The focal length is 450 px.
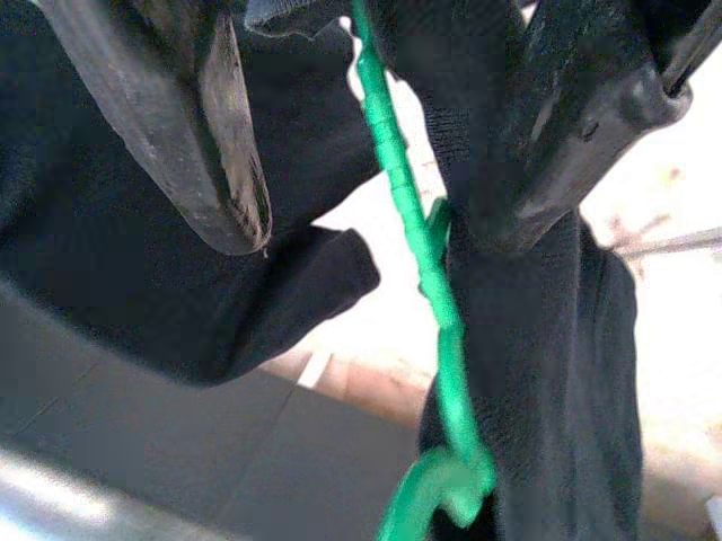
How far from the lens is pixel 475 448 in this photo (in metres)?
0.086

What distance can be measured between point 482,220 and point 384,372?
1.003 m

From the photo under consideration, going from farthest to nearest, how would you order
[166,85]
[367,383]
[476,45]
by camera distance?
[367,383]
[476,45]
[166,85]

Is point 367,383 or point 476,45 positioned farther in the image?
point 367,383

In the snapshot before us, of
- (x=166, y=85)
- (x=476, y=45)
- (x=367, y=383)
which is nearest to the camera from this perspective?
(x=166, y=85)

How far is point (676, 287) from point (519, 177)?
92.5cm

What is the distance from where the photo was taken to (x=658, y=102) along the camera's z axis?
0.056m

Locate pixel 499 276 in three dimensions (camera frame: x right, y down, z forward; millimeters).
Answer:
(31, 0, 101)

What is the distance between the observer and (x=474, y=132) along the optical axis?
86 mm

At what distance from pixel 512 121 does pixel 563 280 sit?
4.5 cm

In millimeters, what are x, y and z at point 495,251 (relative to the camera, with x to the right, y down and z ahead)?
(27, -5, 92)

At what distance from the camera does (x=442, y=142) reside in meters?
0.094

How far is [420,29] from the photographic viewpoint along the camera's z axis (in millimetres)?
83

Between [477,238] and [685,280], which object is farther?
[685,280]

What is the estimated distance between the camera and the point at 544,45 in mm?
63

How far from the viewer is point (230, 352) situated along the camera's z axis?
0.273 m

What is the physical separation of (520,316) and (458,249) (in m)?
0.021

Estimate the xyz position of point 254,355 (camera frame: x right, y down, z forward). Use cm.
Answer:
(-6.9, 5.1, 28.3)

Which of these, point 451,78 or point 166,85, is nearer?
point 166,85

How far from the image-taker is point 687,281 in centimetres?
80.7

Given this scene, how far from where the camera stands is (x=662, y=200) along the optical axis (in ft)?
2.498

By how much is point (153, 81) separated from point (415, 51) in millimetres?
52
